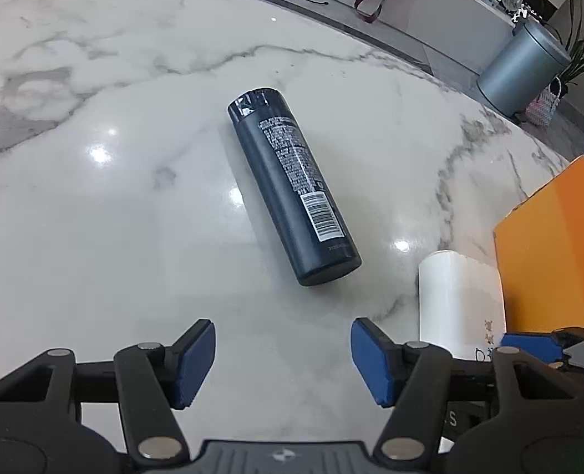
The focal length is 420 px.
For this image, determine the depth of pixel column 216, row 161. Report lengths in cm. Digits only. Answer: 25.8
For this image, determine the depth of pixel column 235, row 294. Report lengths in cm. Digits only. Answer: 21.8
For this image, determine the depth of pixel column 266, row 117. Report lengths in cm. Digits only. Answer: 25.4
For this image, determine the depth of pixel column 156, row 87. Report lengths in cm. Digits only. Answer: 27.0
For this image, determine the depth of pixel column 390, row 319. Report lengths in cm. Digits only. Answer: 25.1
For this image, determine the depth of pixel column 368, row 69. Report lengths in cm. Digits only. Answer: 40.1
